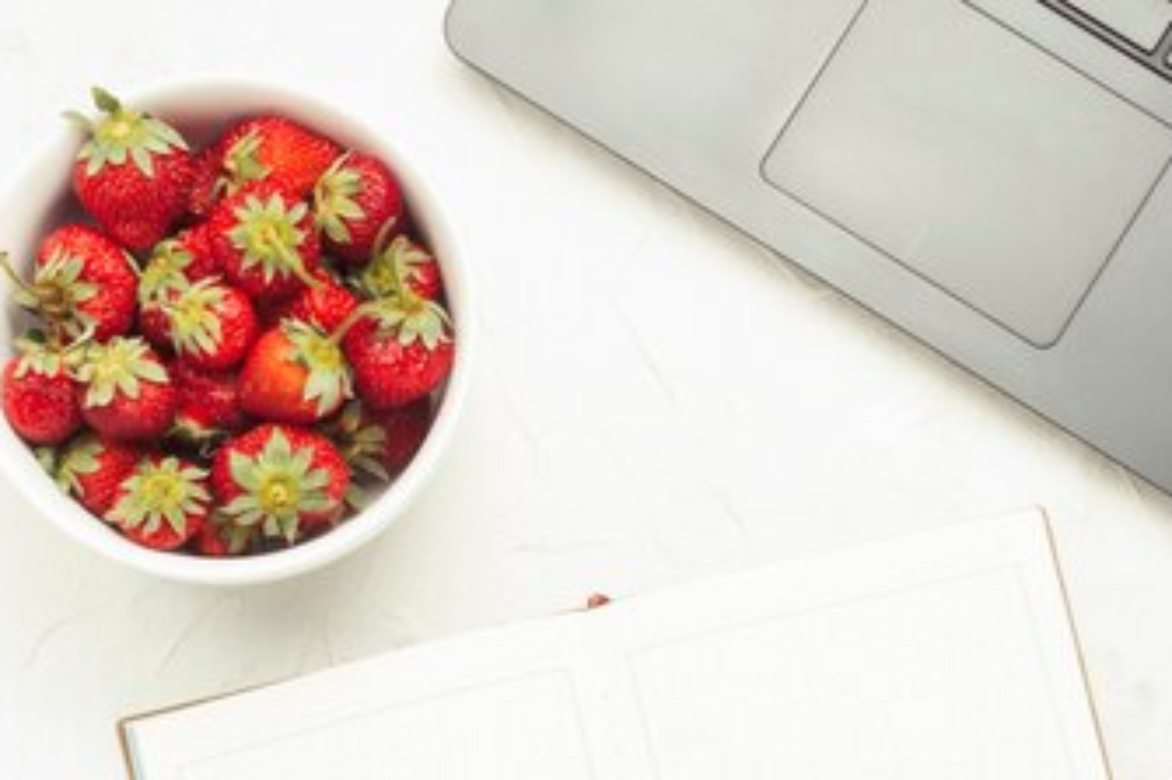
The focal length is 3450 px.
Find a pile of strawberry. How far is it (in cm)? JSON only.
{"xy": [225, 334], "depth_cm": 104.0}
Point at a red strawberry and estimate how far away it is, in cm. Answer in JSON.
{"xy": [131, 173], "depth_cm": 103.8}
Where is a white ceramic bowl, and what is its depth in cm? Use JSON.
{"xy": [61, 208], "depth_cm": 105.8}
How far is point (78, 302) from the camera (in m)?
1.039
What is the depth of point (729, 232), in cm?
113.7
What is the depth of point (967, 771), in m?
1.118
